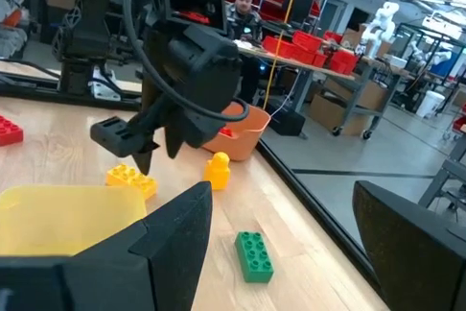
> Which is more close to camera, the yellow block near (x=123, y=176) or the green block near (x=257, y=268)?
The green block.
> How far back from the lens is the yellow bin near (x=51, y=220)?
Approximately 31.2 centimetres.
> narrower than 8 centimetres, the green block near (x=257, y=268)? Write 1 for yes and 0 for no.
1
